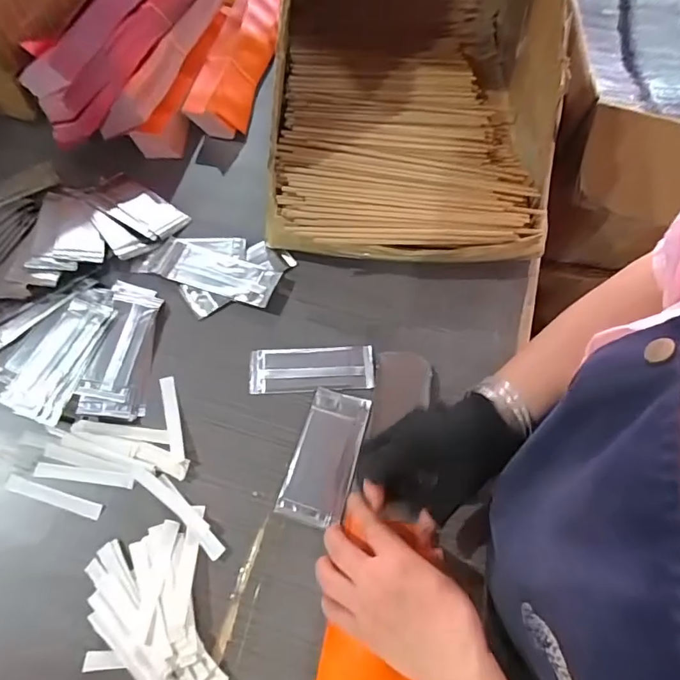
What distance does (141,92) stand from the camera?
564mm

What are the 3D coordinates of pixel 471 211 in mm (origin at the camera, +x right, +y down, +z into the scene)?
(141, -138, 508)

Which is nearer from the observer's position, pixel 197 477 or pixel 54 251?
pixel 197 477

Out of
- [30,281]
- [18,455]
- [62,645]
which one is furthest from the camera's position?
[30,281]

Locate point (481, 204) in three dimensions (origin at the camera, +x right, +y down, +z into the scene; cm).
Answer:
(15.3, -14.7, 51.4)

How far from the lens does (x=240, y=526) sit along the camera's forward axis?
16.54 inches

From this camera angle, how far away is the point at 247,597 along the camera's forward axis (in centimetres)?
39.5

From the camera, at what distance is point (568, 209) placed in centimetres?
78.0

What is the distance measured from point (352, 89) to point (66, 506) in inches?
22.38

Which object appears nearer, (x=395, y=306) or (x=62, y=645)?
(x=62, y=645)

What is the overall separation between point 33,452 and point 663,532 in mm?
485

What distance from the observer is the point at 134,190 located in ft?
1.889

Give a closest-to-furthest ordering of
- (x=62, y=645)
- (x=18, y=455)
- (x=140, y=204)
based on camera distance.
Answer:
1. (x=62, y=645)
2. (x=18, y=455)
3. (x=140, y=204)

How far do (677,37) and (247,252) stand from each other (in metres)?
0.843

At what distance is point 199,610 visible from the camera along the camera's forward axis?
38.9 cm

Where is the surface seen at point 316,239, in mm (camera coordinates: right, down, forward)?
(-25, -105, 498)

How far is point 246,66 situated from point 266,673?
2.284ft

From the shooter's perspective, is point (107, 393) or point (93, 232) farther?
point (93, 232)

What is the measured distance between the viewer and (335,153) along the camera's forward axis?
54.6 cm

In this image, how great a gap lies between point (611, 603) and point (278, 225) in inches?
16.82

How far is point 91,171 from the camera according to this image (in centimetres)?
58.4

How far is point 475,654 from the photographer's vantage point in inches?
11.73

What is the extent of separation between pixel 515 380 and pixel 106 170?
1.750ft
